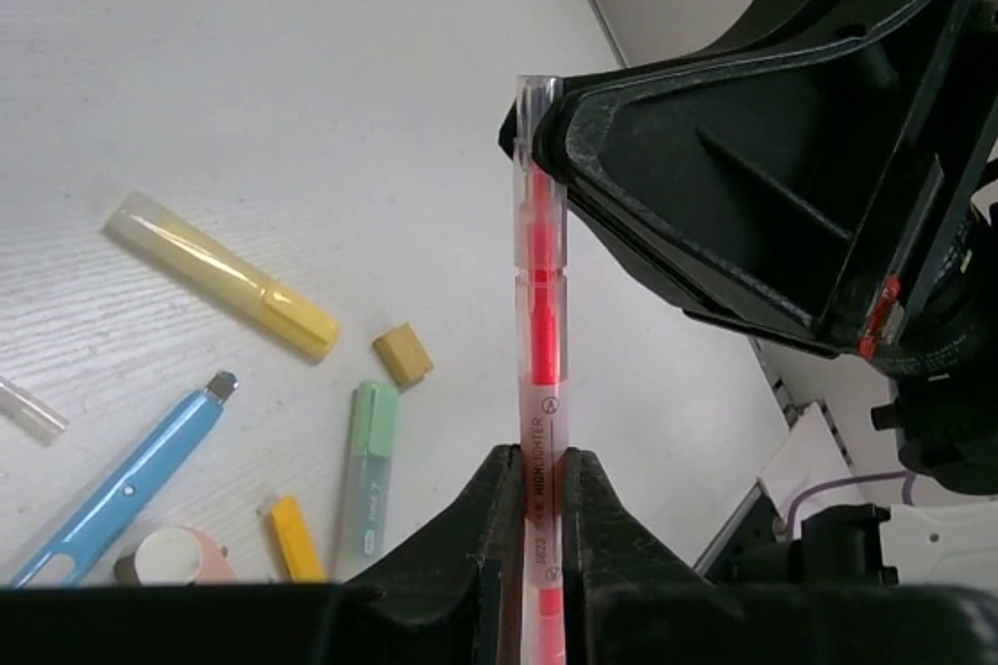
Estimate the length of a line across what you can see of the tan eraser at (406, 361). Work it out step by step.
Actual size ≈ 3.3 cm
Opposite edges: (389, 331), (418, 380)
Size in the image = √((418 - 389)² + (380 - 331)²) = 57 px
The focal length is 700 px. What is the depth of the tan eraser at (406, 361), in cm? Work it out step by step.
Distance = focal length · actual size / size in the image = 700 · 3.3 / 57 = 40.5 cm
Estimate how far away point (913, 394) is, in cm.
27.1
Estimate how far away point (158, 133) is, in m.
0.35
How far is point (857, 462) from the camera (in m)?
0.85
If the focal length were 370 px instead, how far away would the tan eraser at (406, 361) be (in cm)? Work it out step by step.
Distance = focal length · actual size / size in the image = 370 · 3.3 / 57 = 21.4 cm
